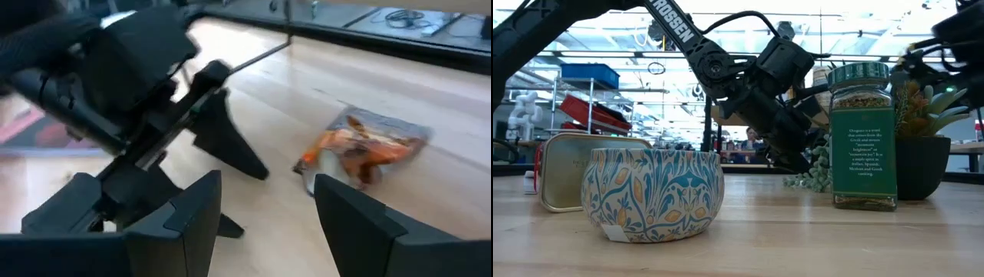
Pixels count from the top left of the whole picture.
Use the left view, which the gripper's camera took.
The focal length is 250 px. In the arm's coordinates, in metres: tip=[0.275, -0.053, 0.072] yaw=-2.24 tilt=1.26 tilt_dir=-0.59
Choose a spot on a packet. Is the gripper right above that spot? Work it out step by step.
Packet: at (368, 150)
Where the gripper would land: (293, 266)
Offset right in the image ≈ 0.076 m
Offset up in the image ≈ 0.082 m
Image right, in the arm's axes = (cos(yaw), sin(yaw)) = (cos(-2.24), sin(-2.24)) = (-0.620, -0.784)
Image up, in the arm's axes = (-sin(yaw), cos(yaw)) = (0.784, -0.620)
Move = offset right * image right + offset up * image up = 0.076 * (-0.620, -0.784) + 0.082 * (0.784, -0.620) = (0.017, -0.110) m
New position = tip + move = (0.275, -0.053) + (0.017, -0.110) = (0.292, -0.163) m
Length of the move = sqrt(0.017^2 + (-0.110)^2) = 0.111 m
Lined up (within 0.02 m)? 0.111 >= 0.02, so no
